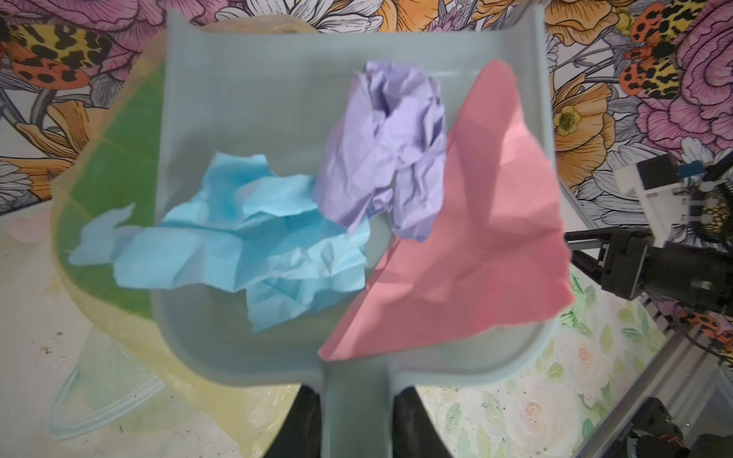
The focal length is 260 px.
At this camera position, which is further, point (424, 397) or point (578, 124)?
point (578, 124)

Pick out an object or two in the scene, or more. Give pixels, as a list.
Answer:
- paper scraps [388,146]

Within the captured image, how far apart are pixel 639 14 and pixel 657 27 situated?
38 millimetres

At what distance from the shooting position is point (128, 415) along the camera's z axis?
0.326 meters

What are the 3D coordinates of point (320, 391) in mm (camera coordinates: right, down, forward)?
(-11, 46, 75)

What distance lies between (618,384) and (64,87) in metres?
0.933

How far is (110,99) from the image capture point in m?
0.323

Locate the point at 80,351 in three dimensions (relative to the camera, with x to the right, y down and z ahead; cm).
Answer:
(-36.2, 16.0, 33.6)

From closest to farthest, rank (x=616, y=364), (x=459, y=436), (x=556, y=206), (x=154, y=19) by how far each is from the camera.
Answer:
(x=556, y=206)
(x=154, y=19)
(x=459, y=436)
(x=616, y=364)

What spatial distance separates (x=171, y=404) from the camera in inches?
13.30

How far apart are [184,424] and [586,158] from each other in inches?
35.59

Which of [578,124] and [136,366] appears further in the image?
[578,124]

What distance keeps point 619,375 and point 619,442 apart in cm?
10.2

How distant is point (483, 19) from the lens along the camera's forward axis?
22.33 inches

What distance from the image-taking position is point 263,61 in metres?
0.100

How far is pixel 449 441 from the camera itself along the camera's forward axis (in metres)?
0.388

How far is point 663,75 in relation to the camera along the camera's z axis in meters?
0.467

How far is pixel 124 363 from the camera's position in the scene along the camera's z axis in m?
0.341
